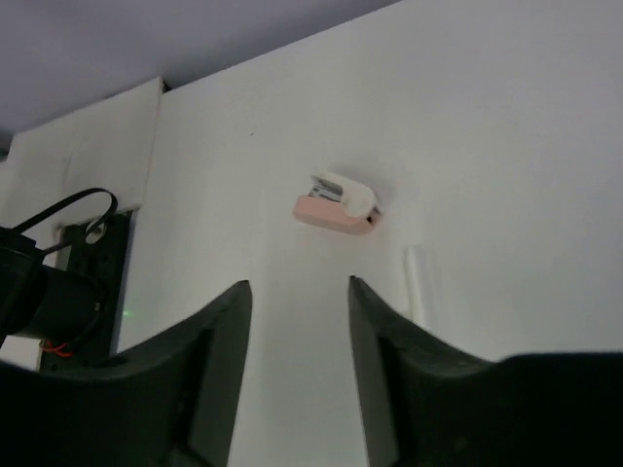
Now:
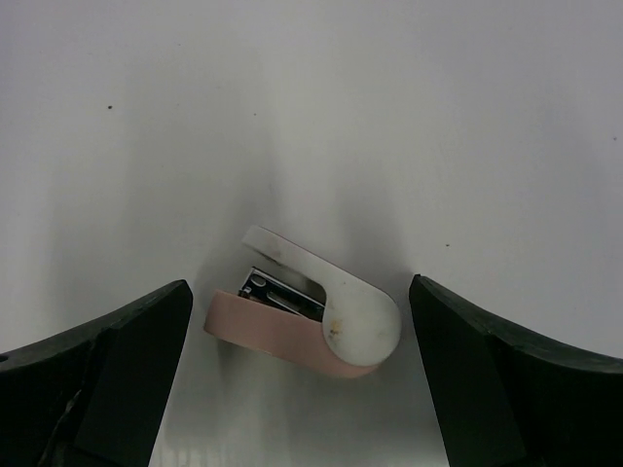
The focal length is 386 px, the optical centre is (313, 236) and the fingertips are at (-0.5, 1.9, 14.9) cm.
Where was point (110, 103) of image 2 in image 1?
[252, 132]
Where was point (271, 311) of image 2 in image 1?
[321, 200]
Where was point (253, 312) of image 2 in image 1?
[313, 201]
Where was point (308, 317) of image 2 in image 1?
[335, 201]
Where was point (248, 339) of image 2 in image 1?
[311, 212]
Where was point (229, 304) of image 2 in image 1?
[304, 199]
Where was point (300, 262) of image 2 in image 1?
[333, 178]
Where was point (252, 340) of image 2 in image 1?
[312, 212]
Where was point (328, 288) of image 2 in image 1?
[344, 186]
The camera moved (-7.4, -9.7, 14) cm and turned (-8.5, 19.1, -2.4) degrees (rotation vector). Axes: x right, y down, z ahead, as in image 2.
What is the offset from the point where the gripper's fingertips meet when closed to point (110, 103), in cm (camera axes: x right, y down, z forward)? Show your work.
In image 1: (252, 132)
Lens distortion: small
With the camera's turn undone = (252, 132) rotated by (8.5, -19.1, 2.4) degrees = (105, 44)
Parallax in y = 44 - 103 = -59 px
Pixels from centre = 44 - 236 = -192 px
Depth = (focal length * move down - pixels from centre * move ahead) / parallax = (386 * (-9.7) - (-192) * 14) / (-59) = (-3744.2 - (-2688)) / (-59) = -1056.2 / (-59) = 17.9 cm
Right of the camera ~ -9.6 cm
Down from the camera ~ -6.2 cm
Offset = (right, down, depth) - fingertips = (-9.6, -6.2, 17.9) - (-0.5, 1.9, 14.9) = (-9.1, -8.1, 3.0) cm
Between the fingers? no
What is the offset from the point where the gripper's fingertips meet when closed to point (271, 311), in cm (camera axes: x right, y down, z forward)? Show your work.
In image 1: (321, 200)
Lens distortion: small
With the camera's turn undone = (321, 200) rotated by (8.5, -19.1, 2.4) degrees = (189, 135)
Parallax in y = 135 - 311 = -176 px
Pixels from centre = 135 - 236 = -101 px
Depth = (focal length * move down - pixels from centre * move ahead) / parallax = (386 * (-9.7) - (-101) * 14) / (-176) = (-3744.2 - (-1414)) / (-176) = -2330.2 / (-176) = 13.2 cm
Right of the camera = (x - centre x) * depth / focal length = (271 - 313) * 13.2 / 386 = -1.4 cm
Down from the camera = (y - centre y) * depth / focal length = (311 - 236) * 13.2 / 386 = 2.6 cm
Offset = (right, down, depth) - fingertips = (-1.4, 2.6, 13.2) - (-0.5, 1.9, 14.9) = (-0.9, 0.7, -1.7) cm
Between the fingers? yes
